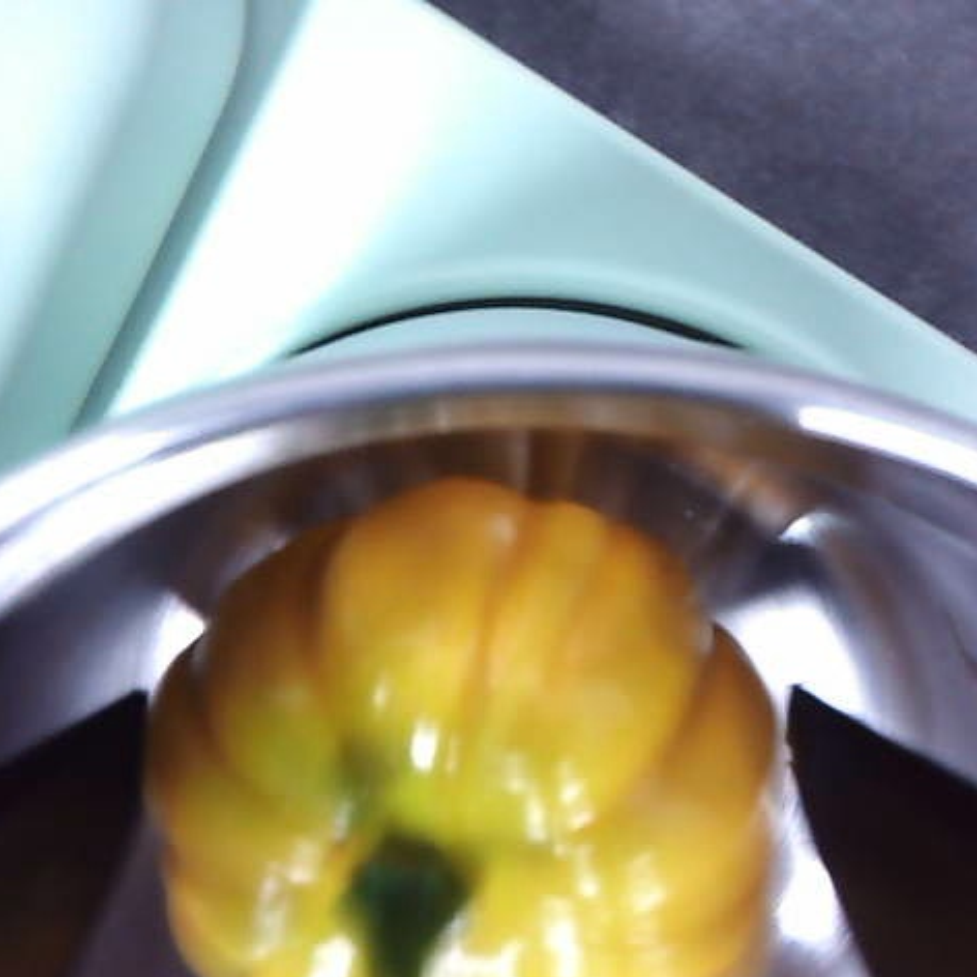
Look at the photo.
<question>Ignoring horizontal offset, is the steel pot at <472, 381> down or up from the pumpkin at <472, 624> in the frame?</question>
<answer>up</answer>
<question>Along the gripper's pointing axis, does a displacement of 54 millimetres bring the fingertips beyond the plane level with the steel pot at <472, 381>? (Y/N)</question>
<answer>Y</answer>
